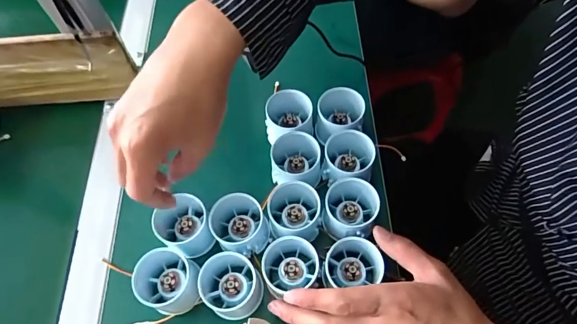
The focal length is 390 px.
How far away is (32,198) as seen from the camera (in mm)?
661

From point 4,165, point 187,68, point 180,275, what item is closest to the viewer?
point 187,68

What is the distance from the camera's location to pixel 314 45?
1.661 ft

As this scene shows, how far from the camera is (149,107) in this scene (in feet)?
0.918

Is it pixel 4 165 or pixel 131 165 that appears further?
pixel 4 165

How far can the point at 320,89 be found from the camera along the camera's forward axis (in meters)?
0.524

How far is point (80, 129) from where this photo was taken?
0.607m

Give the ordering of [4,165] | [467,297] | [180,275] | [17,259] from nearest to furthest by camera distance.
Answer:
[467,297], [180,275], [4,165], [17,259]

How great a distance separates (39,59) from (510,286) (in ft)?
2.039

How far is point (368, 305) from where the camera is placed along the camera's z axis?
1.008 feet

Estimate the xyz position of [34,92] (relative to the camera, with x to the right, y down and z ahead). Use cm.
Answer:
(-31.5, -8.6, 48.4)

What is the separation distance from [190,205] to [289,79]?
0.213 metres

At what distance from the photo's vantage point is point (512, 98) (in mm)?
828

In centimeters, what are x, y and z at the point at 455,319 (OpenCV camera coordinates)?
(13.3, 12.5, 31.1)

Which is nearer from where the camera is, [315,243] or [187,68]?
[187,68]

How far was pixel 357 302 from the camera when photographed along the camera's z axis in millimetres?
308

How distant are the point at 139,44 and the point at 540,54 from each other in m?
0.776

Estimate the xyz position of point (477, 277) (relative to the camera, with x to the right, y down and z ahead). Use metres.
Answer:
(0.252, 0.154, 0.521)

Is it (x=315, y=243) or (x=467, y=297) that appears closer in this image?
(x=467, y=297)

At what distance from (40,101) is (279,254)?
14.43 inches

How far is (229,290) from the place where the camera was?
1.179 feet

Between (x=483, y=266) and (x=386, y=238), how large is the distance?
25.5cm

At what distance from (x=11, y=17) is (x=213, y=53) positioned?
2.847 ft
